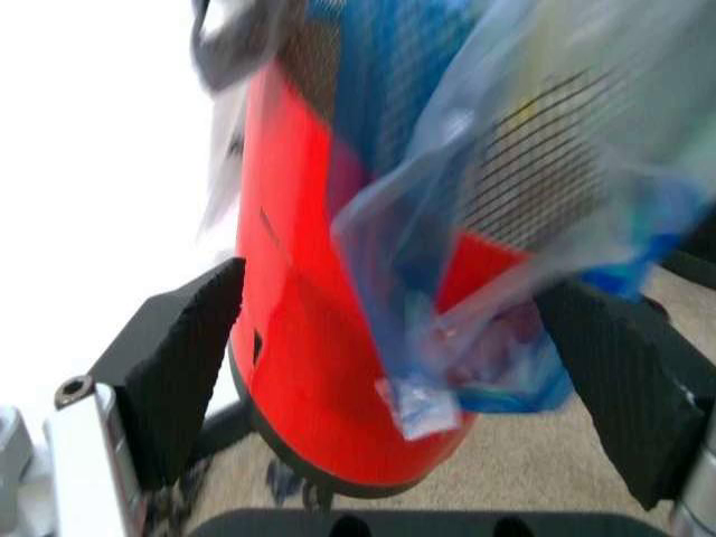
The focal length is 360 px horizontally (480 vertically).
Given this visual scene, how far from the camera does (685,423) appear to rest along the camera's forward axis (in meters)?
0.068

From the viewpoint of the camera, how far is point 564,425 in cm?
49.7

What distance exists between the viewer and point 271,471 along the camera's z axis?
479mm

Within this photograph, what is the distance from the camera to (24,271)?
0.337 m

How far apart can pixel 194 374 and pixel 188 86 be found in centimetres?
33.4

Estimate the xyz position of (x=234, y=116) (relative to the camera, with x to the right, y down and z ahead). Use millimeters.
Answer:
(-109, -102, 322)

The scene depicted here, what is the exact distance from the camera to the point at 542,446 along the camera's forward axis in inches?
18.84

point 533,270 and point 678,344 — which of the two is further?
point 533,270

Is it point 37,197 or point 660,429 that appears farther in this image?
point 37,197

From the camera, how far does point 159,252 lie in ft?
1.284

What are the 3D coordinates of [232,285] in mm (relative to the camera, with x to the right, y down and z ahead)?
(-39, 4, 114)

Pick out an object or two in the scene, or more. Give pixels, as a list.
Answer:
- small round red trash bin (324, 370)

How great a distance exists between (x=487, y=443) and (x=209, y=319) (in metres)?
0.471

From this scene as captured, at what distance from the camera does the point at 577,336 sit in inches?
3.84

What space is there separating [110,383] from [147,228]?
35.6 cm

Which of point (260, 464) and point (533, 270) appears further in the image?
point (260, 464)

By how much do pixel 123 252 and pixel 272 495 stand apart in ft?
0.909

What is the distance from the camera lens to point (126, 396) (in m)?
0.070
